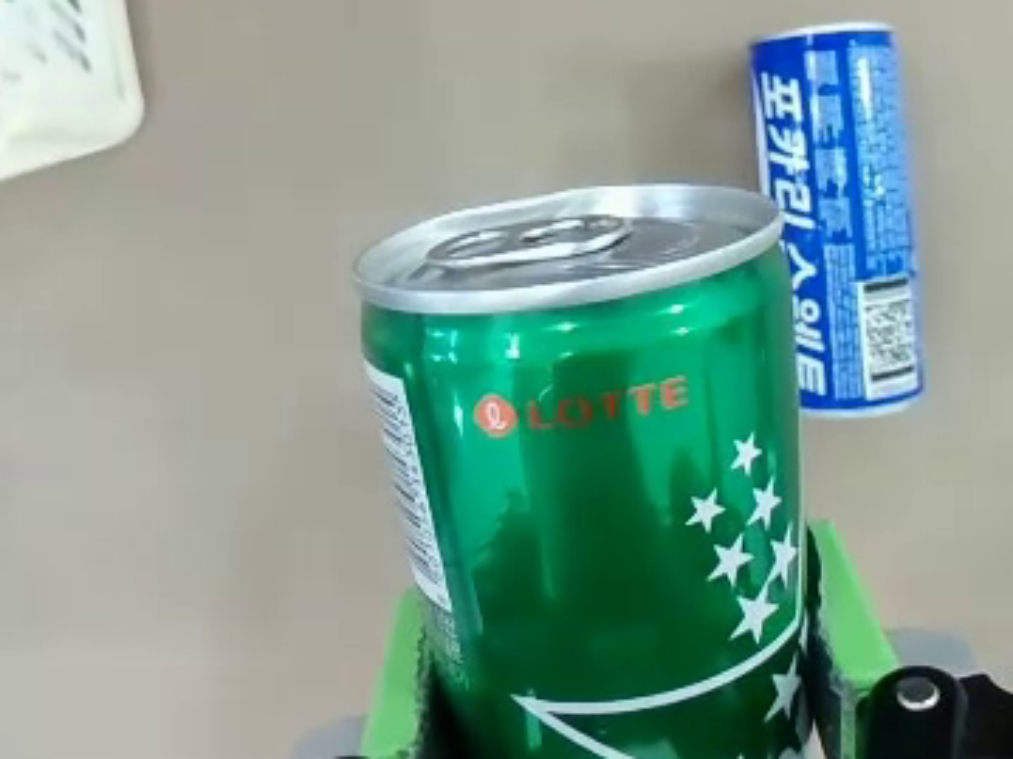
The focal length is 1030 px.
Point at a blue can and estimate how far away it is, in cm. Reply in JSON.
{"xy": [825, 80], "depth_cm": 32.1}
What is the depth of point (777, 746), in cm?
11.9
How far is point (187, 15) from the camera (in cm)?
36.8
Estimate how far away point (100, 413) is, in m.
0.39
